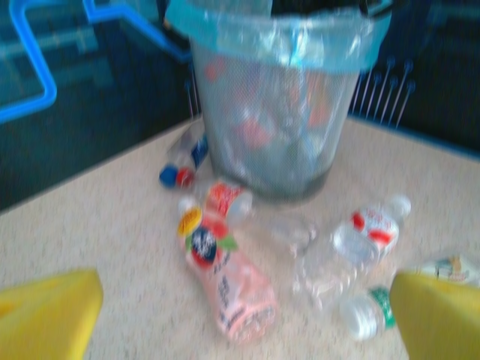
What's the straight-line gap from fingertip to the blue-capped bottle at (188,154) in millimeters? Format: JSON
{"result_mm": 439}
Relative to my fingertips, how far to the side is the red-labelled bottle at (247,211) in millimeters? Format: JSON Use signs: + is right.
{"right_mm": 5}
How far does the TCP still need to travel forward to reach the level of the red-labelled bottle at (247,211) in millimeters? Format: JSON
{"result_mm": 280}
